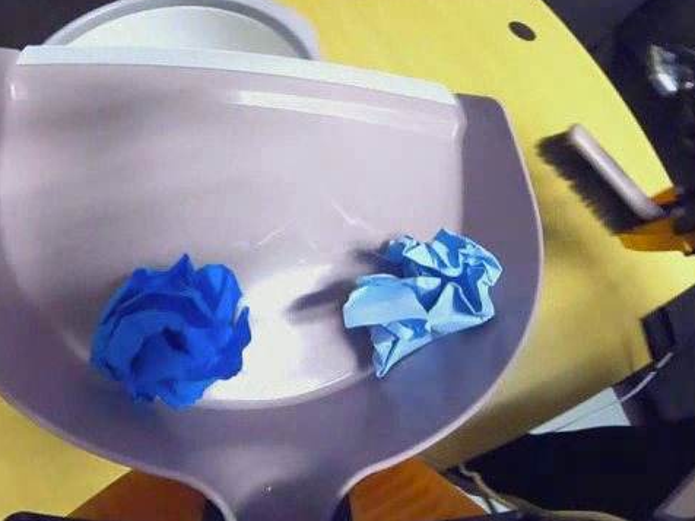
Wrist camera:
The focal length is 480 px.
Question: Give the 3D distance separating the yellow desk seen at <594, 311> and point <136, 235>. Reply in plain English.
Answer: Just about 608 mm.

Question: From the camera, how far is point <600, 104>? Reply in plain English.
Answer: It's about 683 mm away.

Question: Which lies at a shorter distance from the camera: the yellow desk seen at <594, 311> or the dustpan seen at <229, 164>? Reply in plain English.
Answer: It's the dustpan.

Question: camera to point <308, 92> distance pls
Reply in plain English.
Answer: 171 mm from the camera.

Question: what depth is point <136, 235> at
Reply in plain English.
Answer: It's roughly 148 mm from the lens.

